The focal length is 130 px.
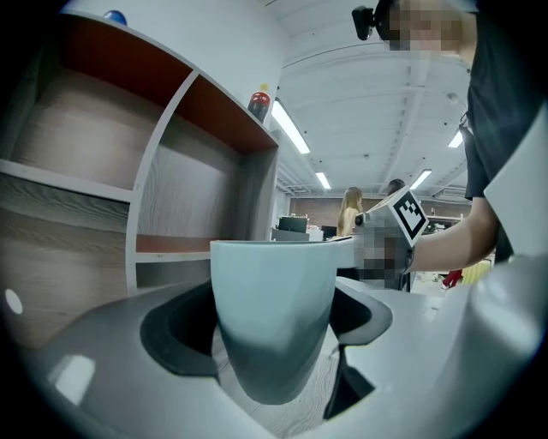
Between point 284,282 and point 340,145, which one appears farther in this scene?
point 340,145

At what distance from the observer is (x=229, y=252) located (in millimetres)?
68

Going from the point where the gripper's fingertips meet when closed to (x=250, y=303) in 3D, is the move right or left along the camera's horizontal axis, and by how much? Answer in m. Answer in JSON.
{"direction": "left", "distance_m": 0.021}

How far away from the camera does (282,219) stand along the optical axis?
276.8 centimetres

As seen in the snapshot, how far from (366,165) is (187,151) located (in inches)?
151.66

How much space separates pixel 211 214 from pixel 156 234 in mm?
139

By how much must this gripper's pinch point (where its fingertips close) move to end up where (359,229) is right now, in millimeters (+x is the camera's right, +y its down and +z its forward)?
(135, -33, 84)

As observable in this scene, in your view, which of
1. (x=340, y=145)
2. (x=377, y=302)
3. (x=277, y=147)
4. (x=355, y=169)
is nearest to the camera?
(x=377, y=302)

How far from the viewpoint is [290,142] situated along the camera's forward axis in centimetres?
259.7

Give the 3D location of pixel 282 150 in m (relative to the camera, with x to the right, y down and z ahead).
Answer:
(0.203, -1.620, 2.932)

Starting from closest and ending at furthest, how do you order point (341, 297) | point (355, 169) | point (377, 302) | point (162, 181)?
point (377, 302), point (341, 297), point (162, 181), point (355, 169)

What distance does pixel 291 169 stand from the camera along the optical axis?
150.23 inches

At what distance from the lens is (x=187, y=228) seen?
266 mm

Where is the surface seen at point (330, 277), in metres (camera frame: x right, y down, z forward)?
(0.037, 0.039, 0.075)

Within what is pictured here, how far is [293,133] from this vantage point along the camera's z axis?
1748mm

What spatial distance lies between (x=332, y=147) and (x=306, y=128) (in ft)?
2.641

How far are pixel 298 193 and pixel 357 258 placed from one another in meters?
5.112

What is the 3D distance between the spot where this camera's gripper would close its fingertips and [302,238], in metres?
2.335

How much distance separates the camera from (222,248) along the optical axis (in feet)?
0.235

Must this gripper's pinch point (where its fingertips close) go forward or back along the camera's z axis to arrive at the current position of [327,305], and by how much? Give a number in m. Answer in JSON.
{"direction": "back", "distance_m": 0.036}

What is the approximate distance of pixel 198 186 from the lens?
28.1 cm

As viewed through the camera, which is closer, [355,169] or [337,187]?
[355,169]

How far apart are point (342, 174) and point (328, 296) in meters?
4.322

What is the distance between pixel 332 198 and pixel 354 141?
2.697 metres

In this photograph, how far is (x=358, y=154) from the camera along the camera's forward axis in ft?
8.258

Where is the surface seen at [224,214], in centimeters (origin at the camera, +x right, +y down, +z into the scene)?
(-13.8, -0.7, 35.2)

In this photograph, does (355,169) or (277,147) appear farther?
(355,169)
